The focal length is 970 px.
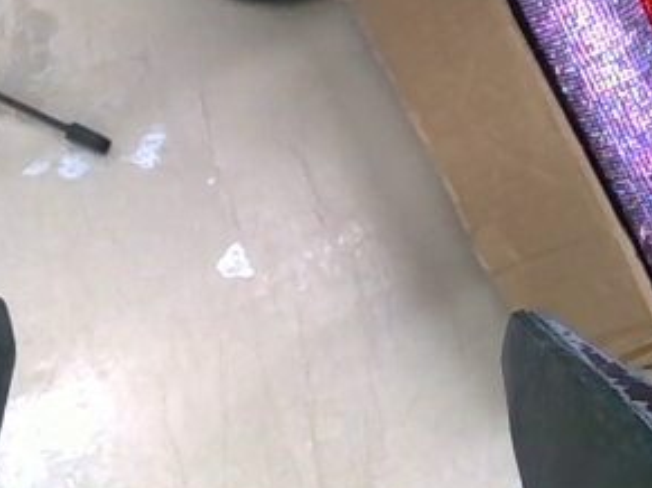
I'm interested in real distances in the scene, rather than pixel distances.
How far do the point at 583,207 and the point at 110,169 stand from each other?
0.229m

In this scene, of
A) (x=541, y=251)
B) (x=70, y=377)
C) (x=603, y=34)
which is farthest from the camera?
(x=70, y=377)

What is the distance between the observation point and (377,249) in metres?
0.481

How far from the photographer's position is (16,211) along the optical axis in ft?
1.516

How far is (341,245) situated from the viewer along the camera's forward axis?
0.479m

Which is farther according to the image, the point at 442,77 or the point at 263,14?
the point at 263,14

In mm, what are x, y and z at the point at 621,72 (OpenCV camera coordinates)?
(108, -63, 352)

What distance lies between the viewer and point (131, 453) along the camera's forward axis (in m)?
0.457

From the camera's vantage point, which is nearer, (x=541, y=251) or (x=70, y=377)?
(x=541, y=251)

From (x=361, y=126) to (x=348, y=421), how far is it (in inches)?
5.70

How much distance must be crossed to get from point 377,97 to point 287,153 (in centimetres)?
5.4

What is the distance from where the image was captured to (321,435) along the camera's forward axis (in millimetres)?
468

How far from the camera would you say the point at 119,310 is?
463mm

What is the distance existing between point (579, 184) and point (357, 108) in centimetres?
15.6

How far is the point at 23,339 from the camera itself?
1.497ft

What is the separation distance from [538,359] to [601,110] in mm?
250

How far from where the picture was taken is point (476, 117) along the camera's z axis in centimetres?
38.1

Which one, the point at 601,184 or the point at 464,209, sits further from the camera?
the point at 464,209

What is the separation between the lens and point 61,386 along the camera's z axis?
456 mm

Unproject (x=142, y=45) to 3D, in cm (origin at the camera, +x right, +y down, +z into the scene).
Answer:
(-9.3, -10.0, 47.8)

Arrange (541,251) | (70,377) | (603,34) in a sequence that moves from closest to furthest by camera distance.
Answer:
(603,34)
(541,251)
(70,377)

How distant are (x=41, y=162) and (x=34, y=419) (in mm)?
122

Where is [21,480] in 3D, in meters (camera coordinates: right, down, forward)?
(-0.140, 0.108, 0.450)
